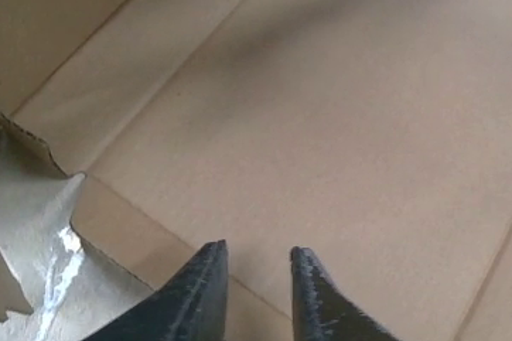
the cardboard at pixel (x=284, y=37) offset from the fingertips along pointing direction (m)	0.095
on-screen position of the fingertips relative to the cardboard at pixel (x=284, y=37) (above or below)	below
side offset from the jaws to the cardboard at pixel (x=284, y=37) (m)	right: 0.007
